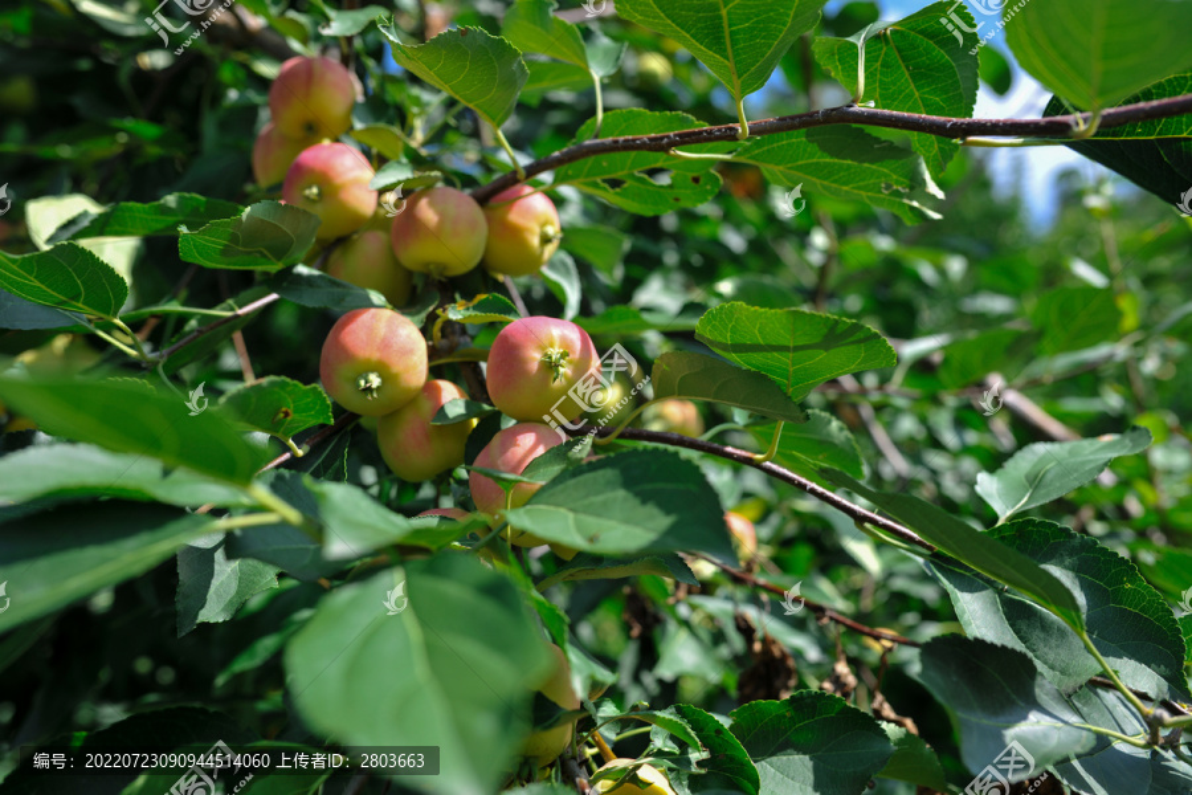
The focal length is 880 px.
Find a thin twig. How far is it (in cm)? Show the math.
Position in the image: (767, 469)
Opposite edges: (568, 429), (934, 549)
Size in pixels = sqrt((934 - 568)^2 + (549 - 429)^2) = 385 px
Actual size: about 14.1 cm
Distance from the camera = focal length * actual size / size in pixels = 880 * 14.1 / 385 = 32.2 cm
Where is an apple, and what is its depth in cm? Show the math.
Position in the image: (563, 700)
Opposite edges: (543, 766), (562, 649)
Size in pixels = sqrt((562 - 543)^2 + (766 - 649)^2) = 119 px
Actual size: about 3.7 cm
Distance from the camera = focal length * actual size / size in pixels = 880 * 3.7 / 119 = 27.4 cm
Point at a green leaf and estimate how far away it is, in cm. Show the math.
Position in the image: (972, 549)
Opposite edges: (824, 469), (1084, 620)
Size in pixels = sqrt((1084 - 824)^2 + (620 - 469)^2) = 301 px
Actual size: about 8.9 cm
Distance from the camera = focal length * actual size / size in pixels = 880 * 8.9 / 301 = 26.0 cm
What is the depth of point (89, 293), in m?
0.321
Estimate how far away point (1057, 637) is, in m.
0.301
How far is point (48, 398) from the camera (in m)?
0.193
